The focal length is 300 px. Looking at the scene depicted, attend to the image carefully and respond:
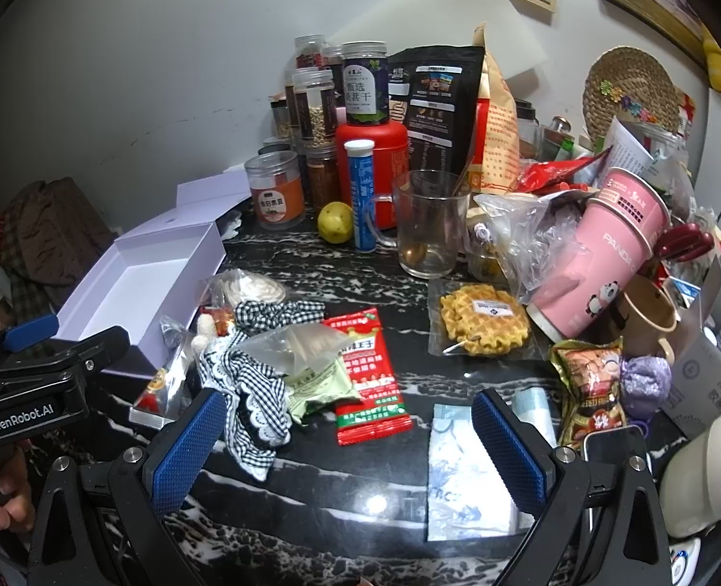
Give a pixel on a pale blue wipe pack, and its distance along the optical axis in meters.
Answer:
[467,480], 0.181 meters

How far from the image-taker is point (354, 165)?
1.040ft

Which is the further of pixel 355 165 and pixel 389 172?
pixel 389 172

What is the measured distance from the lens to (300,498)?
7.02 inches

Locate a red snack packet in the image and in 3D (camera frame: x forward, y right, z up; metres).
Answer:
(370,373), at (0.248, 0.009, -0.069)

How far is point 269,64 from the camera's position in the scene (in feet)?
1.501

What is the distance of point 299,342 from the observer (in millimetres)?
233

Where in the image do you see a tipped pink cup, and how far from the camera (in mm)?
[603, 257], 196 mm

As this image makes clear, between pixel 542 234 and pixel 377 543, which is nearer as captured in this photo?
pixel 377 543

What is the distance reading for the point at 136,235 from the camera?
1.254 ft

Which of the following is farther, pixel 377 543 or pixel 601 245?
pixel 601 245

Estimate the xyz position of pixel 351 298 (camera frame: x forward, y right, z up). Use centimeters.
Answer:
(33.5, -1.0, -0.6)

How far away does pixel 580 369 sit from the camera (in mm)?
197

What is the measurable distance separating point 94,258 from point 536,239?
111.8 cm

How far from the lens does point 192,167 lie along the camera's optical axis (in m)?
0.631

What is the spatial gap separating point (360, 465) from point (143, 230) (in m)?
0.473

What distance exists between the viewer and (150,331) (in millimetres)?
240

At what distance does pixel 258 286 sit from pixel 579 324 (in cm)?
32.3

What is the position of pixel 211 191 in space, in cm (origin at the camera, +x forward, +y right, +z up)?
(57.4, -32.7, 22.8)

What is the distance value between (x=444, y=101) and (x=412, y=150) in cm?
9.6

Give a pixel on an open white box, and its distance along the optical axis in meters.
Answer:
[113, 281], 0.381 meters

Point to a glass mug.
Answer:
[428,223]

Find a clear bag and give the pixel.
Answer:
[302, 344]
